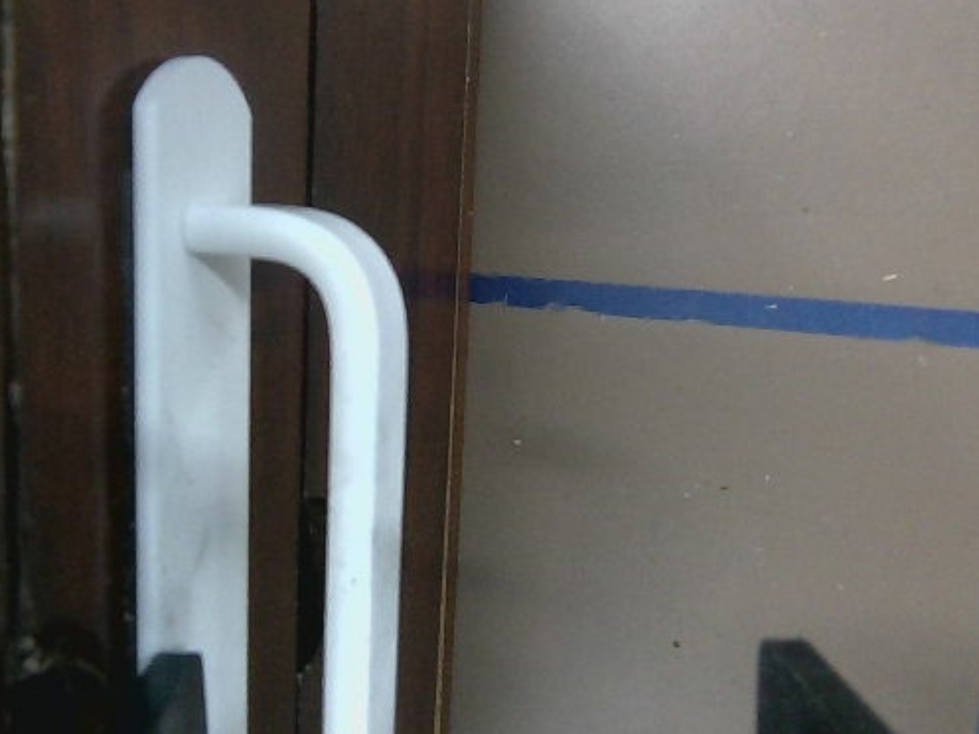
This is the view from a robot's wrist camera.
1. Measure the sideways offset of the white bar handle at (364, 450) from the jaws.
left 1.8 cm
